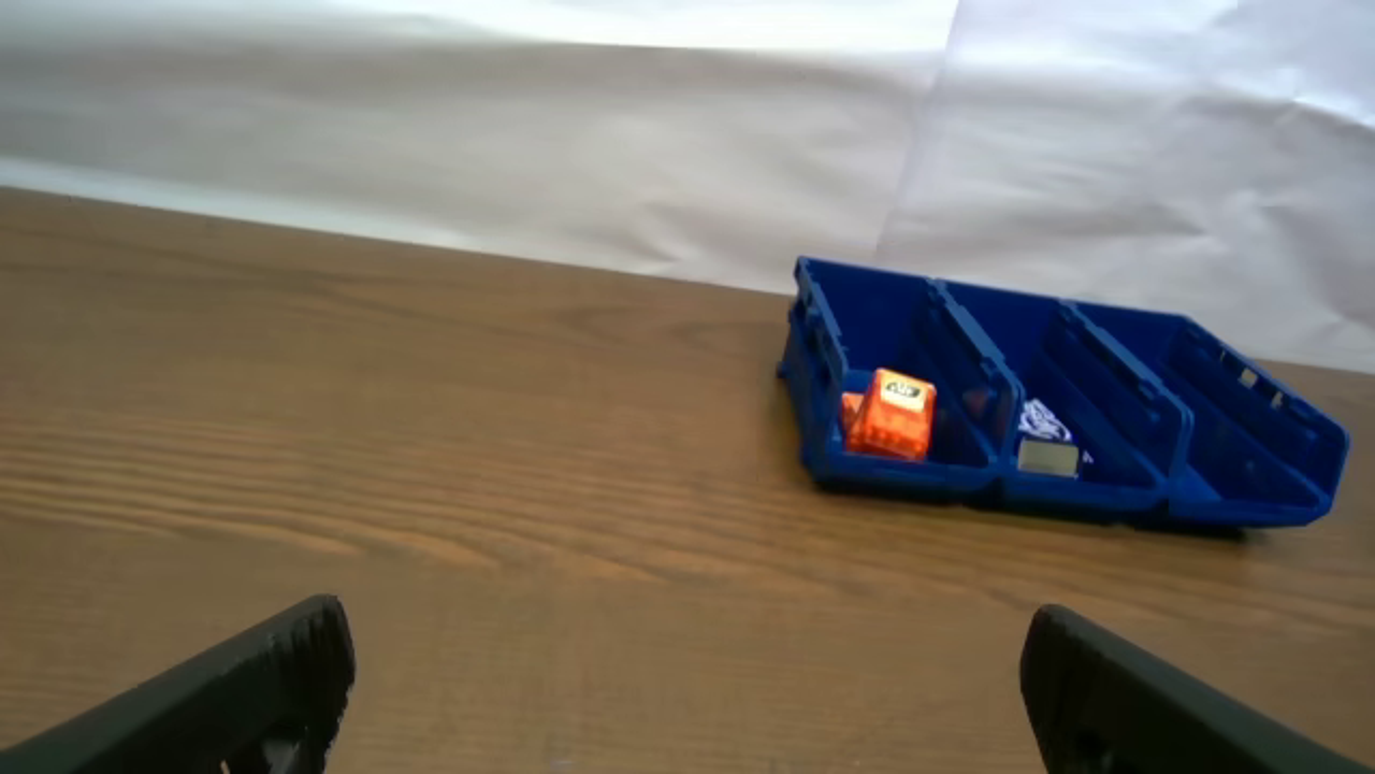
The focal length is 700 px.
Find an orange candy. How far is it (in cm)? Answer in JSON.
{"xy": [890, 431], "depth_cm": 38.5}
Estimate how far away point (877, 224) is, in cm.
58.7
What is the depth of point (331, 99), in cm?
52.9
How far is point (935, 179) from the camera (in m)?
0.569
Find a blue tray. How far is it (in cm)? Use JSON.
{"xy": [1214, 452], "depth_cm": 45.7}
